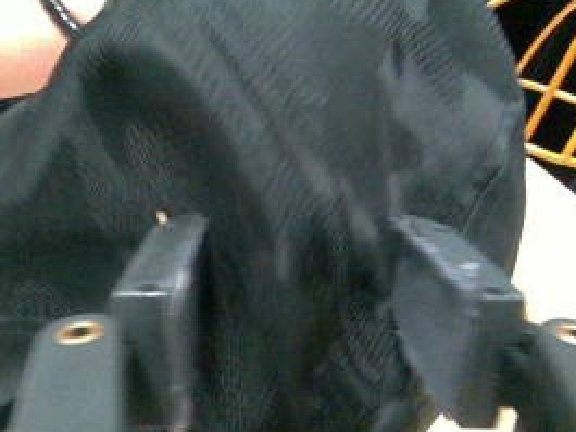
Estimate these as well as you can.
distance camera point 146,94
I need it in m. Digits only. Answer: 0.093
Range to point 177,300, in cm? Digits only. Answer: 7.1
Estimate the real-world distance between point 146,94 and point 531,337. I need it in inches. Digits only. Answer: 3.2
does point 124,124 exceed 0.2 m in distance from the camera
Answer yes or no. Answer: no
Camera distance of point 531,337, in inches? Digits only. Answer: 2.9
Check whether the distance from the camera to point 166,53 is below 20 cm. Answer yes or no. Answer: yes
